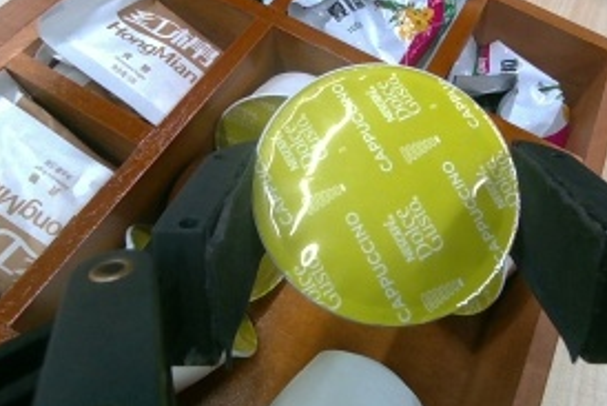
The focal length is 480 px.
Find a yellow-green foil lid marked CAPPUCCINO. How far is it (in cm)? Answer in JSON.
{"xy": [386, 185], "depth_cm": 8.6}
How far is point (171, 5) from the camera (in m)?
0.194
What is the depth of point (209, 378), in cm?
16.0
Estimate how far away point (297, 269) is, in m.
0.085
